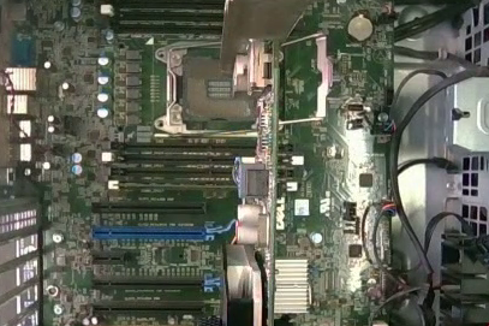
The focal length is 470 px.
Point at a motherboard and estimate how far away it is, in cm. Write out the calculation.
Position in the image: (168, 158)
Endpoints: (37, 178), (387, 178)
Size in pixels = 387 − 37 = 350 px
True size ≈ 28.4 cm
Distance = focal length × true size ÷ size in pixels = 470 × 28.4 ÷ 350 = 38.1 cm
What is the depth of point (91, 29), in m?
0.38
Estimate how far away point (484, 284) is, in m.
0.32
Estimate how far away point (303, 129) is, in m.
0.38
